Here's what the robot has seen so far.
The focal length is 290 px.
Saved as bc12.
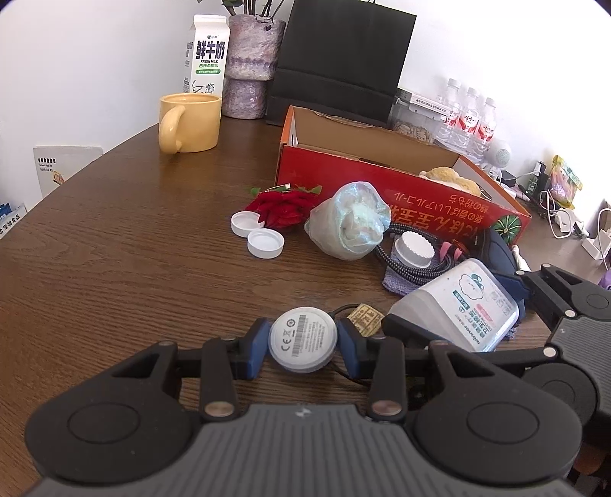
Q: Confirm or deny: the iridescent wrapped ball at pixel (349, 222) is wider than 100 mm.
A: Nope.
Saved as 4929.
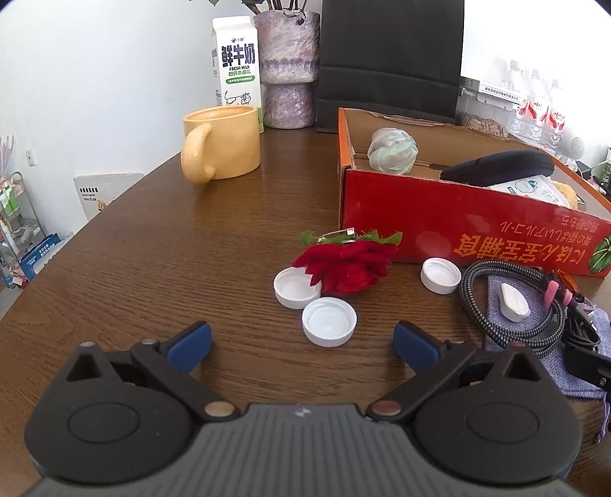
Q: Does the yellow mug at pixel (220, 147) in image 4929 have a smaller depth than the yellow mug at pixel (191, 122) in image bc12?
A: Yep.
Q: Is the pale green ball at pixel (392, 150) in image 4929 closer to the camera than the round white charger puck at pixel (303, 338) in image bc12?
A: Nope.
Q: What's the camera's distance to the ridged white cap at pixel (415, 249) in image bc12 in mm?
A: 251
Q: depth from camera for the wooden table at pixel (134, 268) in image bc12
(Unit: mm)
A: 190
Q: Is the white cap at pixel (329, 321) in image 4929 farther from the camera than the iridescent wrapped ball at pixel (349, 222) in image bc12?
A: Nope.
